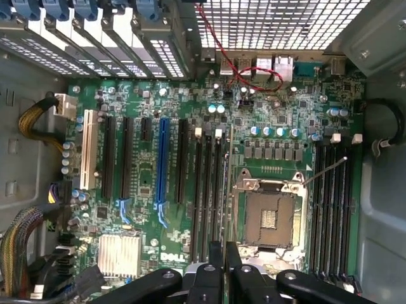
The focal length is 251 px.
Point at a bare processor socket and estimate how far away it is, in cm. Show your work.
Location: (269, 218)
Edge pixels: (236, 221), (306, 224)
Apparent size = sqrt((306 - 236)**2 + (224 - 221)**2) = 70 px
Physical size ~ 7.3 cm
Distance = focal length * physical size / apparent size = 251 * 7.3 / 70 = 26.2 cm
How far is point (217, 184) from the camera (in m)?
0.267
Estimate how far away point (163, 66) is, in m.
0.232
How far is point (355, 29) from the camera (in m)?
0.184
